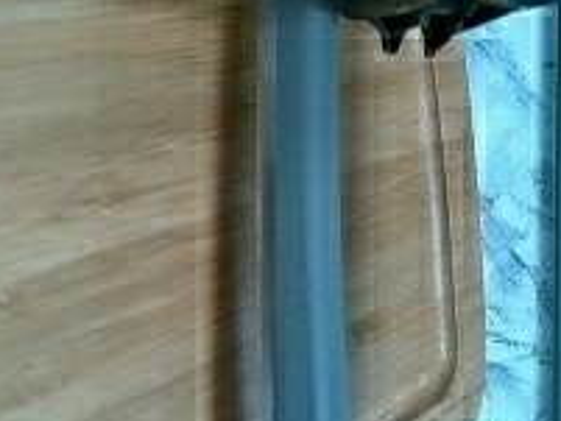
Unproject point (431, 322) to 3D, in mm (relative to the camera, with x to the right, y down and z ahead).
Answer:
(41, 31, 238)

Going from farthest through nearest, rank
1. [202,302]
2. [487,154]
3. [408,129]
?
[487,154]
[408,129]
[202,302]

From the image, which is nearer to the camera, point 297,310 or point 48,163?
point 48,163

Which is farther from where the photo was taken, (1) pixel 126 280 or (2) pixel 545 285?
(2) pixel 545 285

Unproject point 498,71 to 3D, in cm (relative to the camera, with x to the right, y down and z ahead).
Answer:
(7.6, -4.9, 30.1)

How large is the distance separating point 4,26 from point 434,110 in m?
0.130

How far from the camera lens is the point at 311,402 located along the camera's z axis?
0.587ft

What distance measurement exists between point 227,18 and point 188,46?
13 mm

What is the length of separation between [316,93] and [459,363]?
103 millimetres

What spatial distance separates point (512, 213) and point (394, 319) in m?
0.101

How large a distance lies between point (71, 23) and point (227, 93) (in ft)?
0.130

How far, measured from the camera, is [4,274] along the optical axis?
147mm

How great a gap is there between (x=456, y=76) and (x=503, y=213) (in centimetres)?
7.3

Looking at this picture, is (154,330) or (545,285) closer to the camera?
(154,330)

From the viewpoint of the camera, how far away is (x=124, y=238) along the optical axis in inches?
6.48

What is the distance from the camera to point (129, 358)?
165 millimetres

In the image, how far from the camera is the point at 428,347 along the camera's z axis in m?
0.237

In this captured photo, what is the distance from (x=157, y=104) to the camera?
0.558 feet

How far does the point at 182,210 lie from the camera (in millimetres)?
175

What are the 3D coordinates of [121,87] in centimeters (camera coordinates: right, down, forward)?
(-3.0, -2.4, 16.4)

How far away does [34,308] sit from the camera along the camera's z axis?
15.1 cm

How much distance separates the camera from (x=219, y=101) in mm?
182

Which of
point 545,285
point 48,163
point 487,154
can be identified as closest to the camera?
point 48,163
